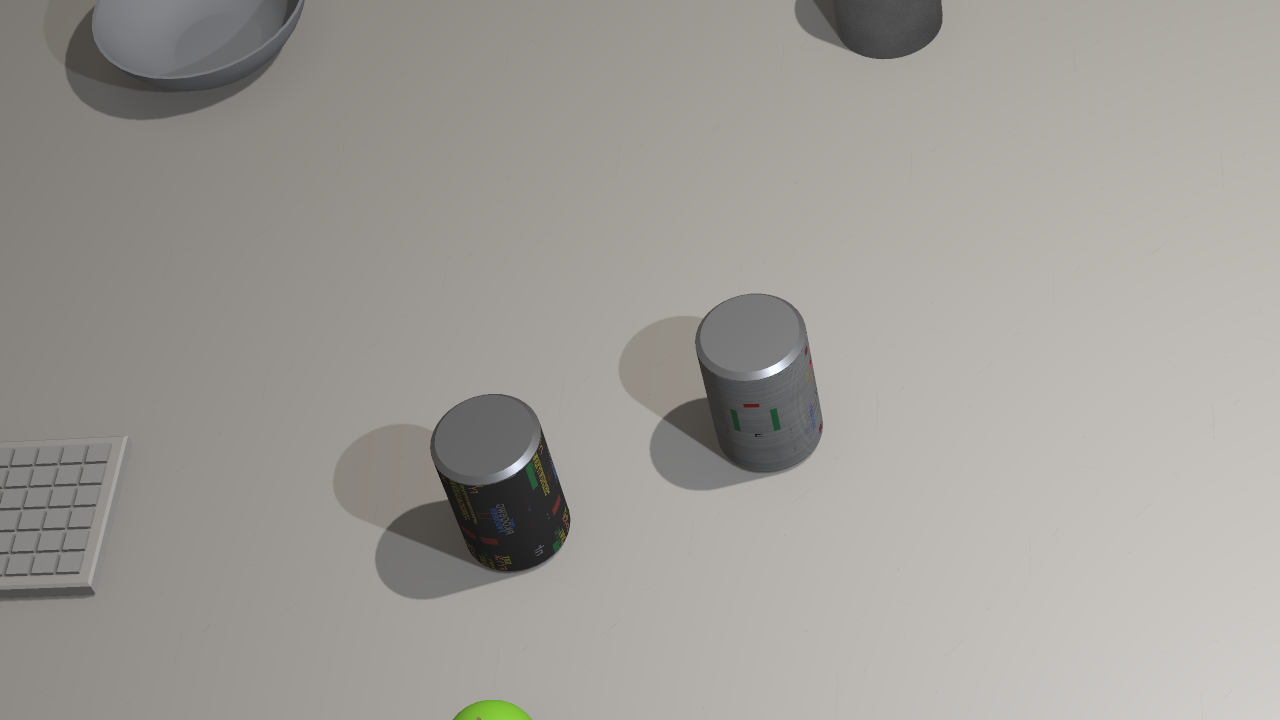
the can @ 501,482 distance to camera	1.55 m.
point 116,33 range from camera	2.00 m.
sensor-to-bowl @ 192,38 distance	2.02 m.
point 1150,220 z-depth	1.73 m.
point 61,533 or point 151,58 farther away	Point 151,58.
distance from camera to point 514,410	1.57 m.
estimated depth of point 795,364	1.57 m.
